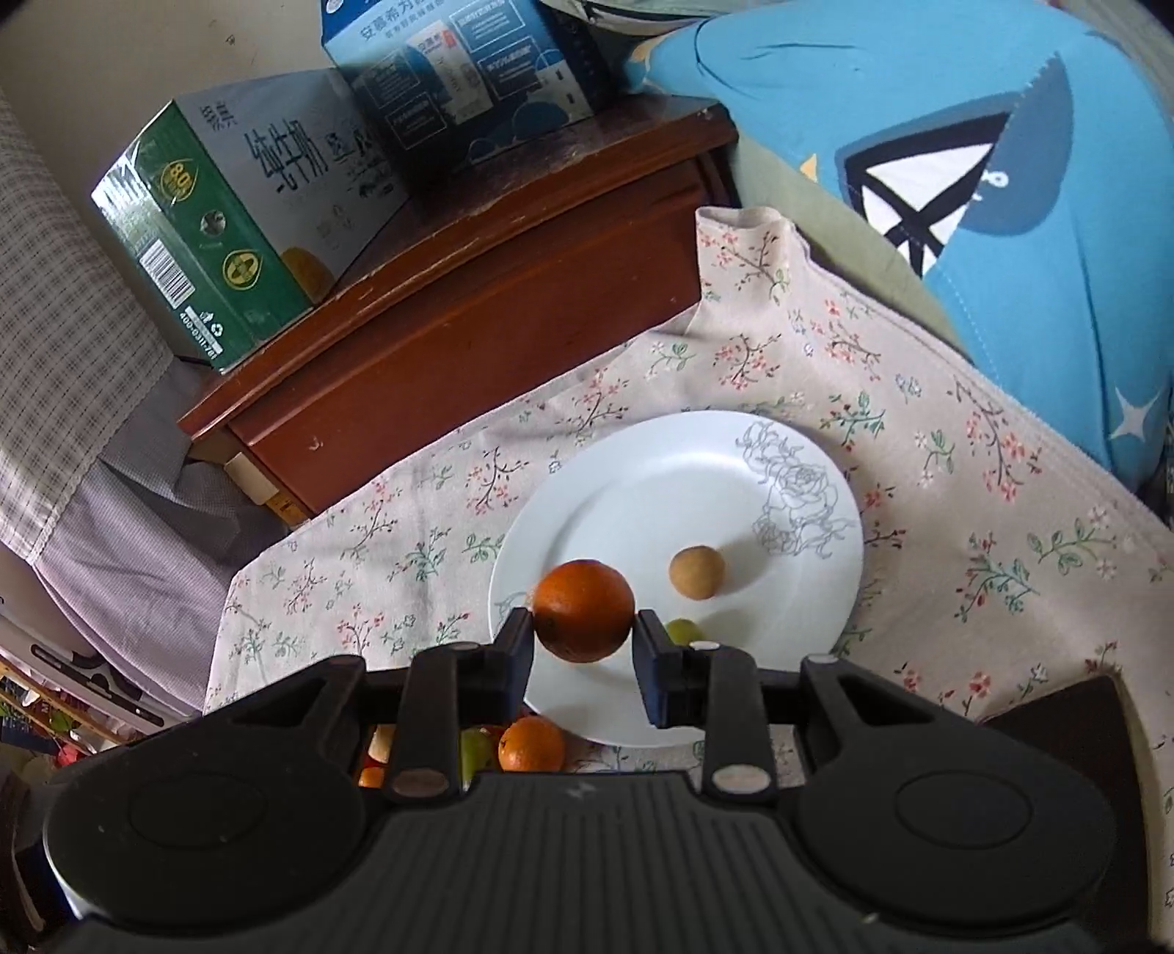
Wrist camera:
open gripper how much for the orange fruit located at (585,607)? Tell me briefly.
Somewhere near 2.7 cm.
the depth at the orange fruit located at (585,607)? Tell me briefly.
Estimated at 13.8 cm.
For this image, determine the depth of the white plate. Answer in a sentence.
The camera is 30.1 cm from the white plate.
